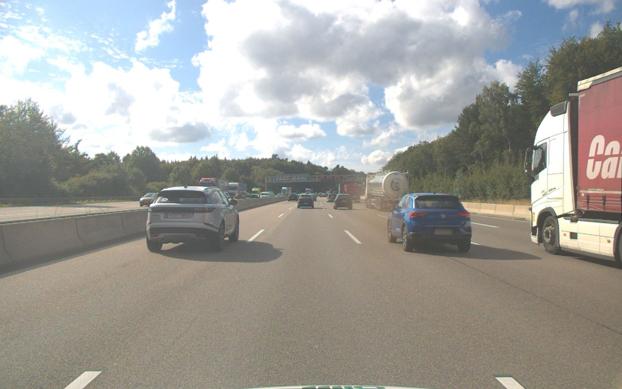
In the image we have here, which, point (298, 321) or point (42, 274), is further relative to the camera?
point (42, 274)

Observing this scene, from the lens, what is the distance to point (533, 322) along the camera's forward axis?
6328 millimetres

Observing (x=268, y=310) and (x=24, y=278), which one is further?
(x=24, y=278)

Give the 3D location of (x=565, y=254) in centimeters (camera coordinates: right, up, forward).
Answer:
(649, -157, 1358)

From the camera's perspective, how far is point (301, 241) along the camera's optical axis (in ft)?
55.9

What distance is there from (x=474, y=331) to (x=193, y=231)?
284 inches

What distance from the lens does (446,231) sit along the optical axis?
12343 millimetres

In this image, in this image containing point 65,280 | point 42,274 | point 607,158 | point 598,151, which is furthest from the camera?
point 598,151

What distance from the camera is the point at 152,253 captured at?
13.2m

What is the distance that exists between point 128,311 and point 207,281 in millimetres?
2335

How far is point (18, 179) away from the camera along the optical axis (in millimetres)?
61243

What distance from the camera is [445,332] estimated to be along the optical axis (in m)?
5.90

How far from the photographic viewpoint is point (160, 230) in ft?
37.0

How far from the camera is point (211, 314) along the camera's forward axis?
6.69 m

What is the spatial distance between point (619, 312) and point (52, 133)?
221 feet

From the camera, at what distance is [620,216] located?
39.8ft

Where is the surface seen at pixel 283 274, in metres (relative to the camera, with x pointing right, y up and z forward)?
(-0.62, -1.51, 9.96)

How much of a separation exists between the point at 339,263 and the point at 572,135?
22.0 ft

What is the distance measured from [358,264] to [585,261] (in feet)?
17.6

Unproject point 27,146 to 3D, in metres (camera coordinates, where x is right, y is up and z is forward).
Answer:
(-33.31, 4.98, 60.24)

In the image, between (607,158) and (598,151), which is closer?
(607,158)

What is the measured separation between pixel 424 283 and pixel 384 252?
15.8 feet

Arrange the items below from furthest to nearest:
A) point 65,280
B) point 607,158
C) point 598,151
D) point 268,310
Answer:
point 598,151
point 607,158
point 65,280
point 268,310
